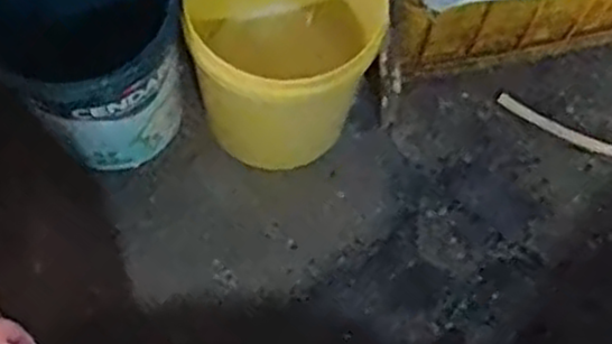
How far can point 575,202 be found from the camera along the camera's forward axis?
5.004 ft

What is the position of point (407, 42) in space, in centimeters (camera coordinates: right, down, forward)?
(17.0, -22.1, 147.2)

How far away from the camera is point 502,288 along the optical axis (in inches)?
58.06

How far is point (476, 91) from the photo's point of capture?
1.596 metres

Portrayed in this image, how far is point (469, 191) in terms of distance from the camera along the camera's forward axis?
1.540 m

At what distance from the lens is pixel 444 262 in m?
1.502

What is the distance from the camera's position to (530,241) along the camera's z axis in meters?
1.505

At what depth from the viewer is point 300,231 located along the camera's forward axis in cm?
151.2

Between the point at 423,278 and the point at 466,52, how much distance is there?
416 mm

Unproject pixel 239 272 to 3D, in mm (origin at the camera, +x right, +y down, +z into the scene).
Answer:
(-120, 180, 1475)

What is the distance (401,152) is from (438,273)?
0.229 m

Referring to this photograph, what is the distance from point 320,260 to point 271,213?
0.121 meters

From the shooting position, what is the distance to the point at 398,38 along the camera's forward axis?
1.448m

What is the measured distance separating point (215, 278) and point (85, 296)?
9.05 inches

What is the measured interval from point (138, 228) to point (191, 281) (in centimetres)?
13.5

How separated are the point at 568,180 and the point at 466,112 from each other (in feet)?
0.710

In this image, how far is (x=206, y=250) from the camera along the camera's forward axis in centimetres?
147.3

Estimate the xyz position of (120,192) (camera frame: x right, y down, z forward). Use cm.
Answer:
(-33.3, 3.6, 147.6)
